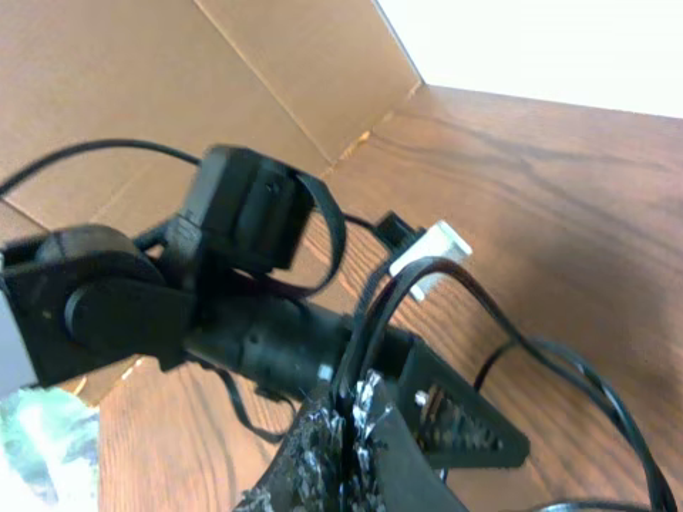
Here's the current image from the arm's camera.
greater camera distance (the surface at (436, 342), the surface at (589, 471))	surface at (436, 342)
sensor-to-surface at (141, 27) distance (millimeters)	615
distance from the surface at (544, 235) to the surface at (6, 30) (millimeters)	676
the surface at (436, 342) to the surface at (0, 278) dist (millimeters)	366
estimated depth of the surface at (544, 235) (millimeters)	458
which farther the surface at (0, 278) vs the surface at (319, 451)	surface at (0, 278)
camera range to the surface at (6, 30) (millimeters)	559
